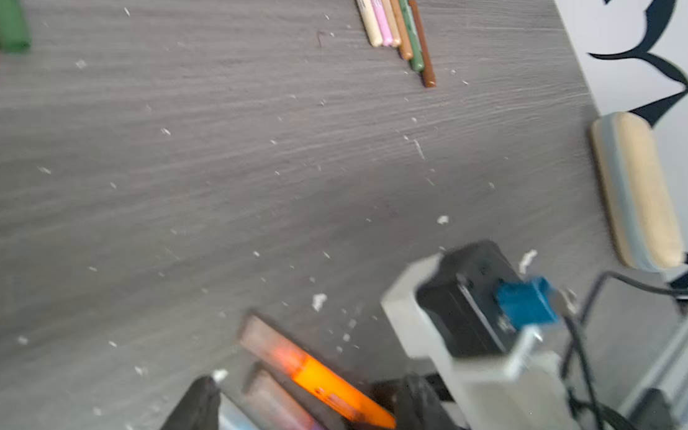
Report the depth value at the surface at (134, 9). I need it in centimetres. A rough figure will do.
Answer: 22 cm.
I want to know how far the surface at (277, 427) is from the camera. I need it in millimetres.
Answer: 230 mm.
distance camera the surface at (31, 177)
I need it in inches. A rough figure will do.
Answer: 7 in.
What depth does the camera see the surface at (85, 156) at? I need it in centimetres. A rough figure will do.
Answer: 20 cm.
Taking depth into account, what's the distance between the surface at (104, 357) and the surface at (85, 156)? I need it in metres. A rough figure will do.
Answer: 0.09 m.
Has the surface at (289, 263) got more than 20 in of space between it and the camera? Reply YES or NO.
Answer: NO.
